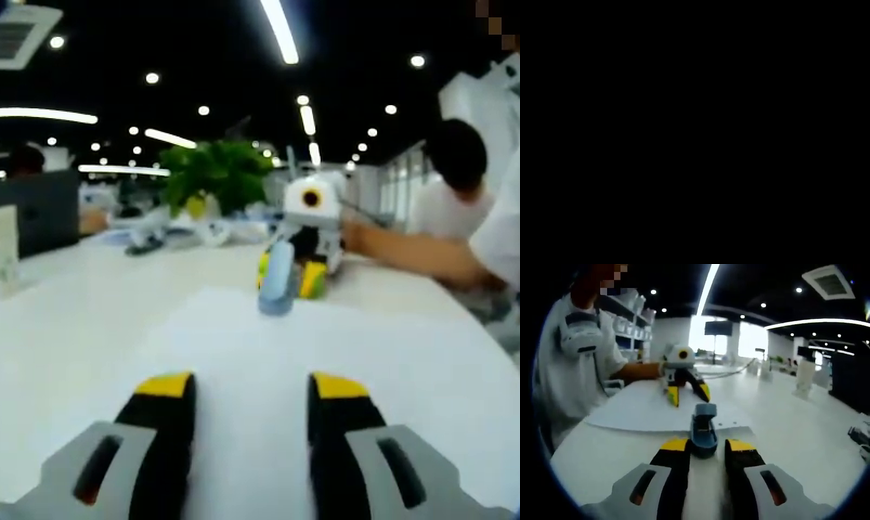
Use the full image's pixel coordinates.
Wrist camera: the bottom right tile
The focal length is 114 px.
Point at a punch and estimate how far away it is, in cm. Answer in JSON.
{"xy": [704, 426], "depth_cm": 11.7}
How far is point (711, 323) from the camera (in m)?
2.19
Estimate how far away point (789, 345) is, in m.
4.72
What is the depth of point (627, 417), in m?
0.16
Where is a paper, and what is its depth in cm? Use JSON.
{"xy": [646, 410], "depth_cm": 19.4}
